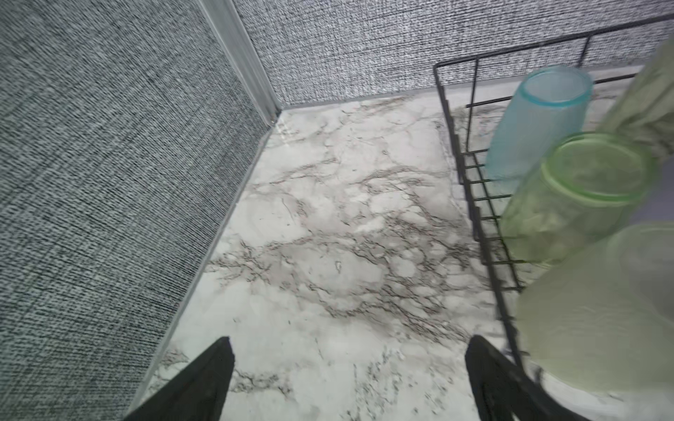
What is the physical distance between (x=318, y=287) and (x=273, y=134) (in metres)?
0.34

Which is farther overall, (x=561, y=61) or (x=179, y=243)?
(x=561, y=61)

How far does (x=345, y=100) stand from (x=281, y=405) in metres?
0.49

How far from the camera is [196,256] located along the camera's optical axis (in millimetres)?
420

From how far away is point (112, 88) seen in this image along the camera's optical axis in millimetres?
306

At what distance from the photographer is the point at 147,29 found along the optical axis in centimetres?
34.5

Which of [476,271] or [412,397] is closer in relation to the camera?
[412,397]

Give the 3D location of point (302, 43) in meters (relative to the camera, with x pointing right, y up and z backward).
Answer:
(-0.092, 0.330, -0.480)

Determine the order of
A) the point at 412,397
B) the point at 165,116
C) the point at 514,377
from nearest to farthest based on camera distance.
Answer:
the point at 514,377 < the point at 412,397 < the point at 165,116

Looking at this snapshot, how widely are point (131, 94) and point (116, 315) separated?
28.0 cm

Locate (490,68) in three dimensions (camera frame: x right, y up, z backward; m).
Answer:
(0.271, 0.262, -0.445)

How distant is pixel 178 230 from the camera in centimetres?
38.9

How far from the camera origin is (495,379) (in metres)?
0.08

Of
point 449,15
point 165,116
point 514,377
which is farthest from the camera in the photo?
point 449,15

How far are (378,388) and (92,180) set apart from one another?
0.40 metres

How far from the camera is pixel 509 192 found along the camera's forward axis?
269 mm

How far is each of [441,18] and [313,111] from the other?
0.915 feet

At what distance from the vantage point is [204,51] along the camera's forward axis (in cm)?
43.4

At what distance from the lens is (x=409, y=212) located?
1.052 feet

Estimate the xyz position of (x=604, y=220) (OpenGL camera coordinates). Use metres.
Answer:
(0.185, -0.003, -0.169)

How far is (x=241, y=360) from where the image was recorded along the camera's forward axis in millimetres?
271

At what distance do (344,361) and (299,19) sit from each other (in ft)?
1.77
